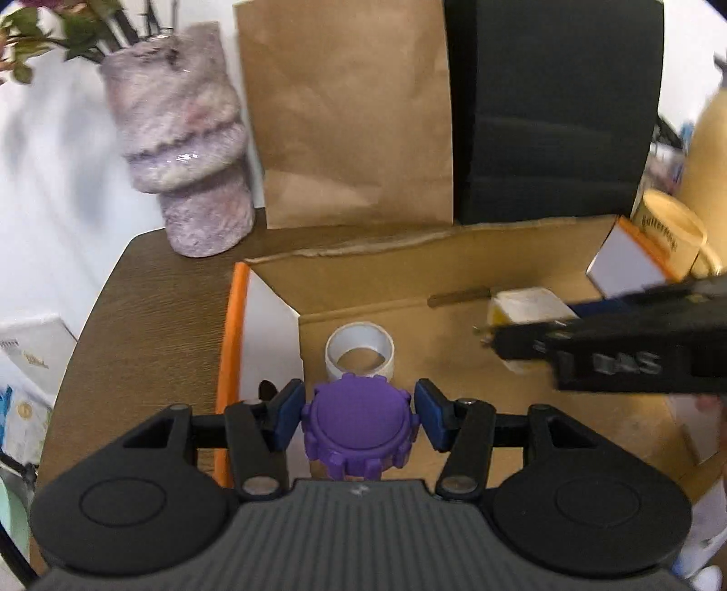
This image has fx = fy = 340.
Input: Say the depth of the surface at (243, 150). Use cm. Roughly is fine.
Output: Roughly 29 cm.
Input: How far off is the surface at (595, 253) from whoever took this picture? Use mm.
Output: Roughly 269 mm from the viewpoint.
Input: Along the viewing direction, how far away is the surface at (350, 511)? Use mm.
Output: That's 52 mm.
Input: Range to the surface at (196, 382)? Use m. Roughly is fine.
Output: 0.23 m from the camera.
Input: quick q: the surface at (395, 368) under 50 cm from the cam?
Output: Yes.
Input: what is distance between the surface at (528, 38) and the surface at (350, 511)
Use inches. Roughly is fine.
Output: Close to 14 in.
